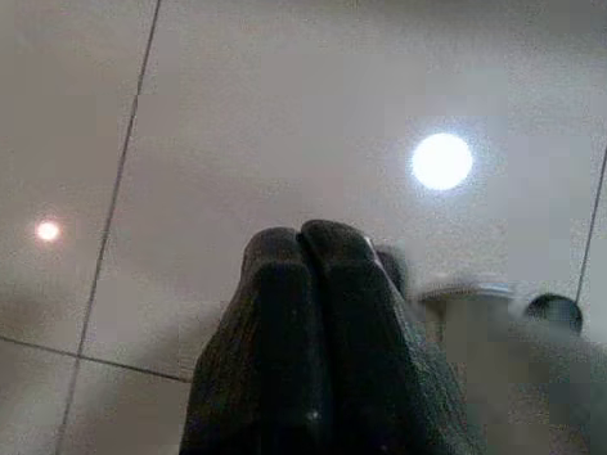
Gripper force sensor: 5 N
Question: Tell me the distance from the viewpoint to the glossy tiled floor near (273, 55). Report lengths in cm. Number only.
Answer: 59.5

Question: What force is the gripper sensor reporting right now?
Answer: 5 N

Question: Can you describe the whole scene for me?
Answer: A pair of dark gripper fingers reaches up from the bottom of the view, against a pale surface divided by thin dark lines like tiles. Two bright round spots of light show on the surface, a larger white one on the right and a smaller pinkish one on the left. At the lower right there are some blurry grey and dark rounded shapes that are hard to identify.

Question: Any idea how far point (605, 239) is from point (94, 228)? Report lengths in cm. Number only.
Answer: 60.6

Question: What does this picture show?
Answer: It shows two dark gripper fingers held close together in front of a pale, shiny tiled surface with bright light spots on it.

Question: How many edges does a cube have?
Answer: A cube has twelve edges.

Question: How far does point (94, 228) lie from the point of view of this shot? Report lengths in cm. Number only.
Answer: 58.6

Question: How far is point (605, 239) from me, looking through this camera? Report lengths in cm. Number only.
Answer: 65.7

